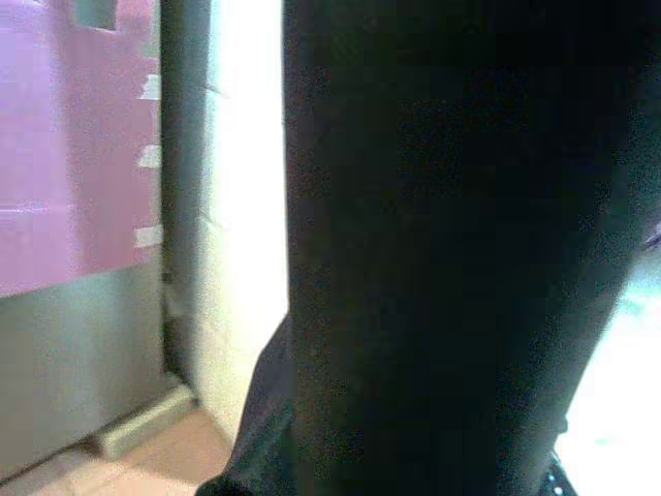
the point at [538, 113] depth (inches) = 3
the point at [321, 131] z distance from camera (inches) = 3
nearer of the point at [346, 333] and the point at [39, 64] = point at [346, 333]
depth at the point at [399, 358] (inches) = 3
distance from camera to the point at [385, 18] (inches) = 3
